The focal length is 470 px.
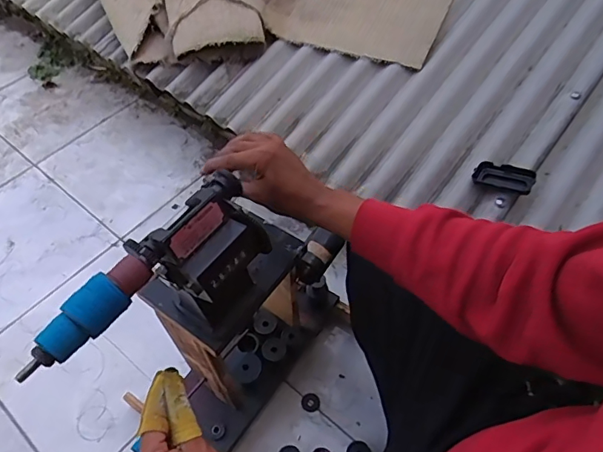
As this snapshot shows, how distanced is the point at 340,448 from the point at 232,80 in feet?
3.010

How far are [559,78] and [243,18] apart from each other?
0.744 m

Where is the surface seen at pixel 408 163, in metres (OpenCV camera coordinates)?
(0.228, -0.135, 1.021)

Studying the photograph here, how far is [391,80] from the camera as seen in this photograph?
44.06 inches

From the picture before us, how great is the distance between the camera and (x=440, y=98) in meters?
1.074

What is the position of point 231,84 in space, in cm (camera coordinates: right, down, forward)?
(-18.3, -37.2, 124.6)

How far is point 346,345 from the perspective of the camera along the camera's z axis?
1.002 metres

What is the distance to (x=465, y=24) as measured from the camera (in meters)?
1.202

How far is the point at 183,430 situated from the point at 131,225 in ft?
2.686

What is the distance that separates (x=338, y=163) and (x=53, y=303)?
717 mm

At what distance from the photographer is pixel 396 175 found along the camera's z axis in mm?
1016

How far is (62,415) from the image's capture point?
927 millimetres

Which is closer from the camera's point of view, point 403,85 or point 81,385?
point 81,385

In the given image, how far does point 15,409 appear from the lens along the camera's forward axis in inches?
36.57

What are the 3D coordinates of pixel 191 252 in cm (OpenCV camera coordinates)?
(-11.5, 2.7, 49.2)

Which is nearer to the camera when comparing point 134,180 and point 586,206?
point 586,206

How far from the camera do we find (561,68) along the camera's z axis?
3.476 feet

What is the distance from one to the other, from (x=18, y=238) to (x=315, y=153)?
769mm

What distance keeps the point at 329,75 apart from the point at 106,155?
657mm

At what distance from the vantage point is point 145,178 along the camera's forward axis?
1286 millimetres

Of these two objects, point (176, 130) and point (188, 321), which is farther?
point (176, 130)

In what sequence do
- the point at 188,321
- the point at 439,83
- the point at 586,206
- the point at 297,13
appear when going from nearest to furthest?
the point at 188,321 → the point at 586,206 → the point at 439,83 → the point at 297,13

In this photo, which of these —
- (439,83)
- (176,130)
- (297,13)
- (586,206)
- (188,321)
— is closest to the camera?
(188,321)
